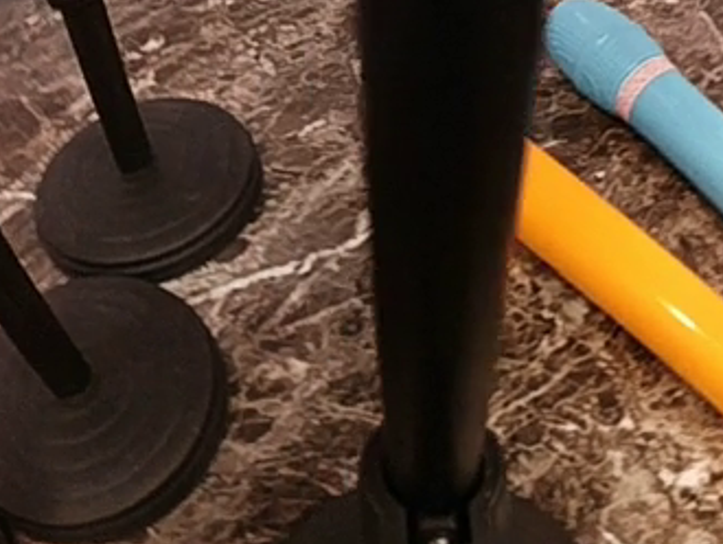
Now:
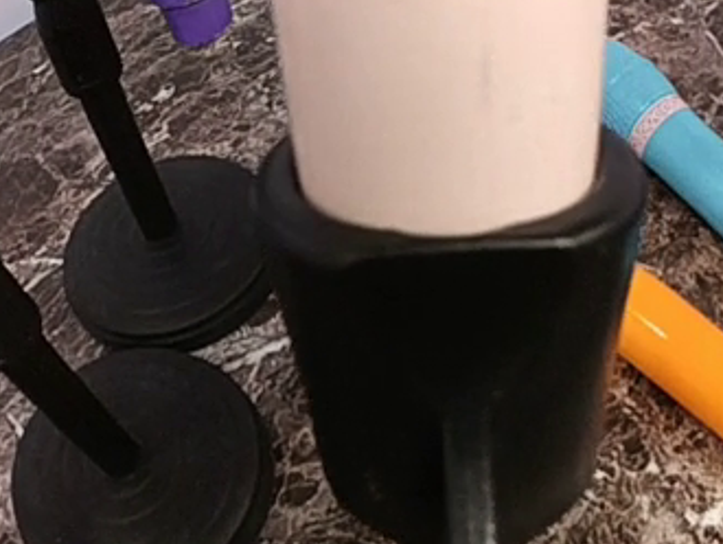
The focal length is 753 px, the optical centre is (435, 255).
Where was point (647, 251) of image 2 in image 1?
[630, 210]
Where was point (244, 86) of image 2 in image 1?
[233, 40]
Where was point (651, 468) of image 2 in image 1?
[626, 423]
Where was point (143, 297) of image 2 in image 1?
[111, 226]
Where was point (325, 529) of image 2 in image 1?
[277, 467]
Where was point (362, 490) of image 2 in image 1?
moved
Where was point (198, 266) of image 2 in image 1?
[169, 199]
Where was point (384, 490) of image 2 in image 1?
moved
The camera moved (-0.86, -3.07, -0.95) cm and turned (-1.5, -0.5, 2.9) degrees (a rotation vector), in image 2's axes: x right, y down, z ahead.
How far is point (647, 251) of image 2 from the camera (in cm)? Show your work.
Same point in image 1: (630, 210)
Lens distortion: small
Corrected for the turn = (630, 210) rotated by (1.5, 0.5, -2.9) degrees = (634, 180)
Parallax in y = 180 - 251 = -71 px
Pixels from centre = 180 - 255 = -75 px
Depth = (focal length × move down - pixels from centre × move ahead) / parallax = (753 × (-3.07) - (-75) × (-0.95)) / (-71) = (-2311.71 - 71.25) / (-71) = -2382.96 / (-71) = 33.6 cm
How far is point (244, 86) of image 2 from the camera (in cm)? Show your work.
Same point in image 1: (233, 40)
Lens distortion: too large to triangulate
Depth ≈ 41.4 cm
